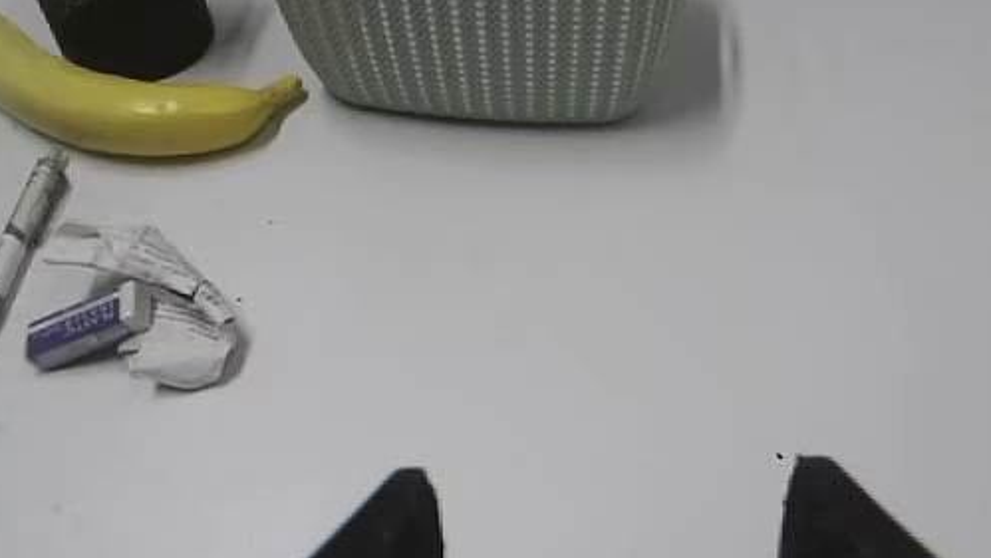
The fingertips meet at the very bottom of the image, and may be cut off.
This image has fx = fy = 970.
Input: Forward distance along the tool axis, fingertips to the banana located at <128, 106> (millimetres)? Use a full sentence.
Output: The banana located at <128, 106> lies ahead of the gripper tips, along the gripper axis, by 358 mm.
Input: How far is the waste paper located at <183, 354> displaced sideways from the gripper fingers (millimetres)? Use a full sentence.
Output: The TCP must translate sideways to align with the waste paper located at <183, 354>, by 170 mm left.
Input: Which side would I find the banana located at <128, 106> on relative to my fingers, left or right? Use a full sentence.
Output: Aligning the TCP with the banana located at <128, 106> requires a shift to the left.
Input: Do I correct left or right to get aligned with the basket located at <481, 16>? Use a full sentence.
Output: Aligning the TCP with the basket located at <481, 16> requires a shift to the left.
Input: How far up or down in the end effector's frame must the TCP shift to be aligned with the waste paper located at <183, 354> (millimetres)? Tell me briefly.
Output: The gripper should go 97 mm down.
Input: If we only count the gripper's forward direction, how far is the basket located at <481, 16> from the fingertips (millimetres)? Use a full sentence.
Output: Along the gripper's pointing direction, the basket located at <481, 16> lies ahead of the fingertips by 353 mm.
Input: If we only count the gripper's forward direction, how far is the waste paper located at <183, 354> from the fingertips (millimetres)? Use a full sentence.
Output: In the pointing direction, the distance still to close between the jaws and the waste paper located at <183, 354> is 263 mm.
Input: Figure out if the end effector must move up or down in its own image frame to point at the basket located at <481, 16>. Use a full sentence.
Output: In the camera picture, the jaws need to travel toward the basket located at <481, 16> by going up.
